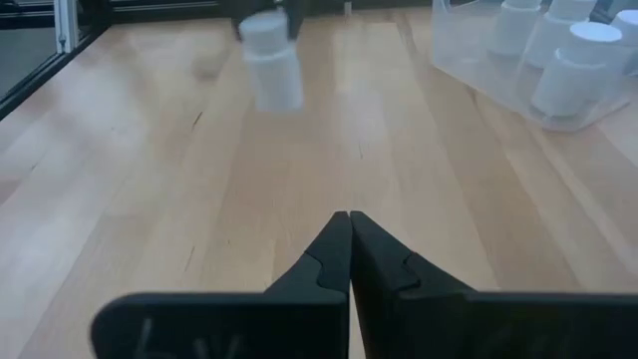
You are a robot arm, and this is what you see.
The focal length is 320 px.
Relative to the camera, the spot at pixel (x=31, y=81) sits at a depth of 0.416 metres.
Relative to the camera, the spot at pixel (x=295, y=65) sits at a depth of 0.255 metres.
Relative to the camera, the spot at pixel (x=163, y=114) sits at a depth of 0.353 metres.
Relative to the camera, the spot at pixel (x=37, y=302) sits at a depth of 0.209 metres.
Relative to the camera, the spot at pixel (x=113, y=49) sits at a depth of 0.484 metres.
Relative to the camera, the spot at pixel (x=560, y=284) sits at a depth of 0.196 metres.
